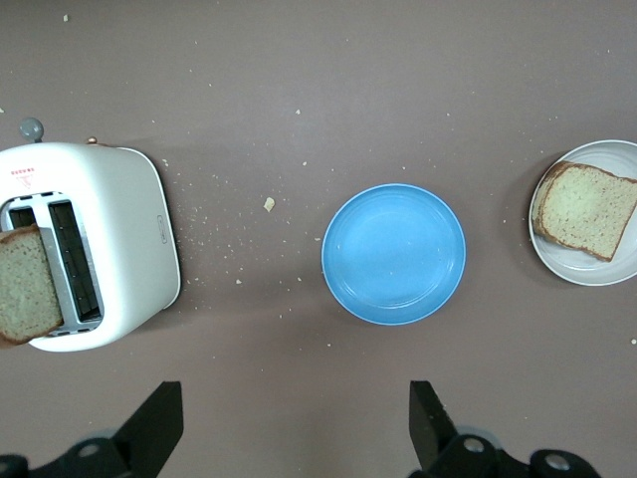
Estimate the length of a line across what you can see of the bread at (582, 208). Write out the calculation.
True span ≈ 10.8 cm
Endpoints: (568, 246), (598, 168)
Span in the image = √((598 - 568)² + (246 - 168)²) = 84 px
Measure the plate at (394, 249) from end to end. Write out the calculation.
True span ≈ 19.9 cm
Endpoints: (321, 254), (465, 254)
Span in the image = 465 - 321 = 144 px
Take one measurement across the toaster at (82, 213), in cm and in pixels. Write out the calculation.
True span ≈ 20.9 cm
Endpoints: (65, 144), (114, 340)
Span in the image = √((114 - 65)² + (340 - 144)²) = 202 px
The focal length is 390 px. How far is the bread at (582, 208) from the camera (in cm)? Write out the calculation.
Depth = focal length · true span / span in the image = 390 · 10.8 / 84 = 50.1 cm
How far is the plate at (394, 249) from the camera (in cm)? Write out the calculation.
Depth = focal length · true span / span in the image = 390 · 19.9 / 144 = 53.9 cm
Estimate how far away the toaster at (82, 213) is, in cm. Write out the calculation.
Depth = focal length · true span / span in the image = 390 · 20.9 / 202 = 40.4 cm
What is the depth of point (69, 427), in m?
0.60
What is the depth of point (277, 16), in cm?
50.4
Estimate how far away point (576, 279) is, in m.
0.54
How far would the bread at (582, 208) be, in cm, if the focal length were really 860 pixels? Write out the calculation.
Depth = focal length · true span / span in the image = 860 · 10.8 / 84 = 110.6 cm
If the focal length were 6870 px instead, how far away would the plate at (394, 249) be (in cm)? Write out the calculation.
Depth = focal length · true span / span in the image = 6870 · 19.9 / 144 = 949.4 cm
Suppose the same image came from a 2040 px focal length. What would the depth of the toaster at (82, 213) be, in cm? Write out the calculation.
Depth = focal length · true span / span in the image = 2040 · 20.9 / 202 = 211.1 cm
